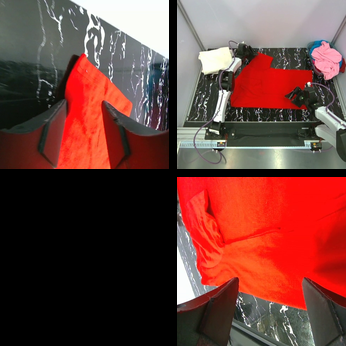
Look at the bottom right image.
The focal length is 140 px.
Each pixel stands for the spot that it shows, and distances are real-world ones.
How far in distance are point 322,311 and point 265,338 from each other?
25.7cm

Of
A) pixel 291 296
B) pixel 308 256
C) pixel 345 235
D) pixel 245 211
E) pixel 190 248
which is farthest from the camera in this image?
pixel 190 248

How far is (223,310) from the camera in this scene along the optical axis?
0.344 feet

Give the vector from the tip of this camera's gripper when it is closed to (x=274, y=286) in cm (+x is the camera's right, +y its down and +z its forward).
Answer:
(1.2, 1.8, 7.0)

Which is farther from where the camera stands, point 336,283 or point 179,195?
point 179,195

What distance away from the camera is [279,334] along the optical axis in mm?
253

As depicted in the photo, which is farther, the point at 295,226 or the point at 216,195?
the point at 216,195

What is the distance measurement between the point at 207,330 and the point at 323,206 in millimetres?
142

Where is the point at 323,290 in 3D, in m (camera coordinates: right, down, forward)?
(0.046, 0.022, 0.099)

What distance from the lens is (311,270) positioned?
0.162 meters

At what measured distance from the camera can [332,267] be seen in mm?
142

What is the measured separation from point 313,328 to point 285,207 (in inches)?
5.28

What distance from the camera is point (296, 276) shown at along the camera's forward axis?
0.594 ft

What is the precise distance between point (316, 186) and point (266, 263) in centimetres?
12.5

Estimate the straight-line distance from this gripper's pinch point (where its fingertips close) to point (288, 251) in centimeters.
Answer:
5.3

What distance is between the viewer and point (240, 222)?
24.4cm

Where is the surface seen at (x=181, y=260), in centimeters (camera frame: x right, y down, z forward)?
(-42.2, -0.3, 75.6)

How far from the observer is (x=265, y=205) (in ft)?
0.624

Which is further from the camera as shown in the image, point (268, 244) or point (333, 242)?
point (268, 244)

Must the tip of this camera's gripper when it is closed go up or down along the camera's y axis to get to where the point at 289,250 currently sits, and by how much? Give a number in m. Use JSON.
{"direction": "up", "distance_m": 0.035}

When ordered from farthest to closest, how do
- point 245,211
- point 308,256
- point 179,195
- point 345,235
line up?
point 179,195
point 245,211
point 308,256
point 345,235

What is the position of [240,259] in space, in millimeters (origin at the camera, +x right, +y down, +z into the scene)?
(-40, -4, 273)

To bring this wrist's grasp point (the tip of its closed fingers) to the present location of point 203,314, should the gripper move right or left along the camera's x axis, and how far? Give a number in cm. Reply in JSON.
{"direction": "left", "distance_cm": 4.0}

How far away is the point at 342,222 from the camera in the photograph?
0.406 feet

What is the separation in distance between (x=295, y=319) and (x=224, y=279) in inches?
8.58

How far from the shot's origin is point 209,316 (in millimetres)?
82

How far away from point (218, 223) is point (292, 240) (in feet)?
0.646
